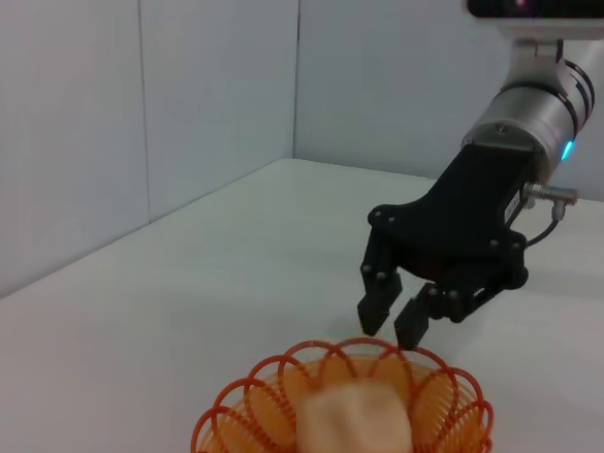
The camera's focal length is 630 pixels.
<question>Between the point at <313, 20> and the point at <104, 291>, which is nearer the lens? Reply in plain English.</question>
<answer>That would be the point at <104, 291>.</answer>
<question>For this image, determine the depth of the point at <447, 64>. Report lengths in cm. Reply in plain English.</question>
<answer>The depth is 89.7 cm.</answer>
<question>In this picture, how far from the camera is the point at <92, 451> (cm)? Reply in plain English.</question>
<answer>I'd estimate 36.5 cm.</answer>
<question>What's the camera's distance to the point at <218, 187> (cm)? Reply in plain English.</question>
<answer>Its depth is about 83.8 cm.</answer>
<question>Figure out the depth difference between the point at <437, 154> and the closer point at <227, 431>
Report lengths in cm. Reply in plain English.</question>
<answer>Close to 61.6 cm.</answer>
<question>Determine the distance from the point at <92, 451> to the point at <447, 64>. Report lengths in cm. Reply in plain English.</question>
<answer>approx 72.0 cm</answer>
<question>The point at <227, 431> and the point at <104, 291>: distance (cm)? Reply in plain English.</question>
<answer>Around 26.7 cm.</answer>
